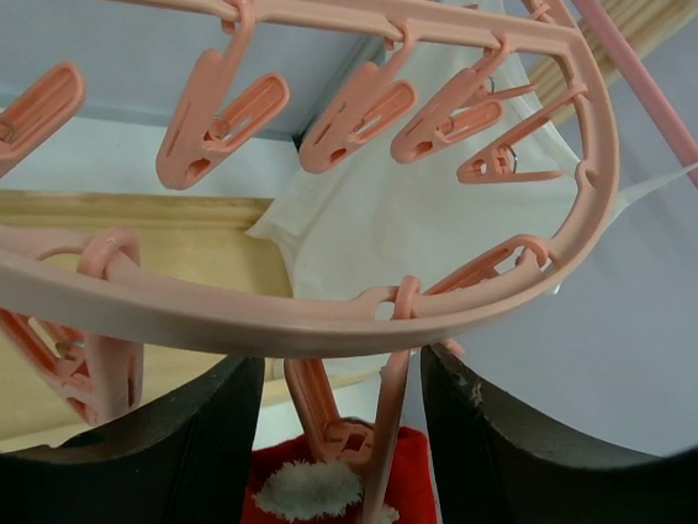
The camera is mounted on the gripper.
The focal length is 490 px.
Q: Could you estimate how far the spot at pixel column 521, row 275 is from the camera, in mm? Format: JSON
A: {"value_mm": 143}
Q: Estimate the distance from the camera to the spot at pixel column 657, row 437. (Unit: mm) Format: JSON
A: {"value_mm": 413}
Q: Let me know the depth of the spot at pixel column 403, row 165. (Unit: mm) Format: JSON
A: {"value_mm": 436}
